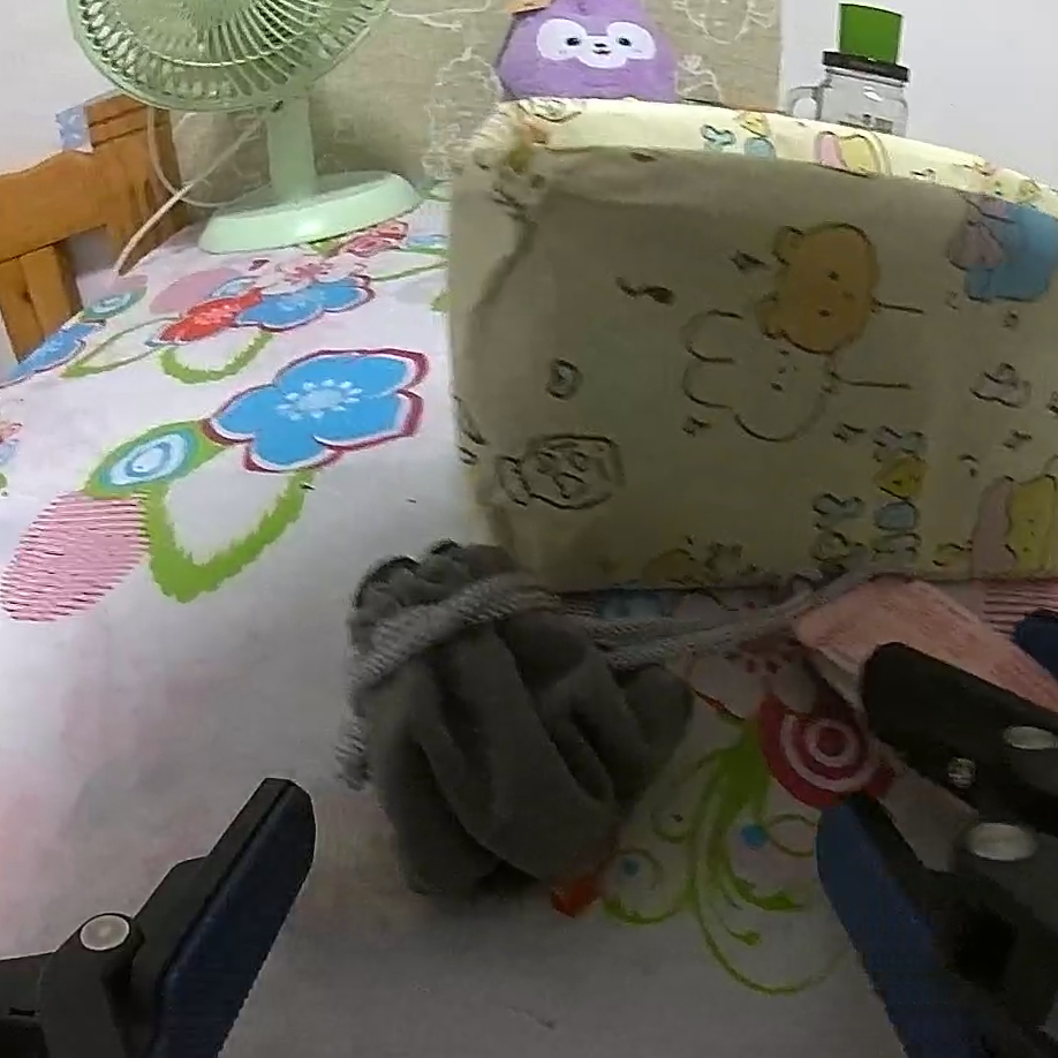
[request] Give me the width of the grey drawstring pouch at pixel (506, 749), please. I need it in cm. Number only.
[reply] 5.3
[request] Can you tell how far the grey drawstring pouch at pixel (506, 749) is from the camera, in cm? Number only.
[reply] 10.5
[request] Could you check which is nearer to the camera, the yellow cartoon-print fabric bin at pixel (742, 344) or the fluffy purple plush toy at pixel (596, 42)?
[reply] yellow cartoon-print fabric bin
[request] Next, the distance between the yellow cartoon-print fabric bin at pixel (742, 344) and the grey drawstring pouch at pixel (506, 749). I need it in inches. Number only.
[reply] 3.2
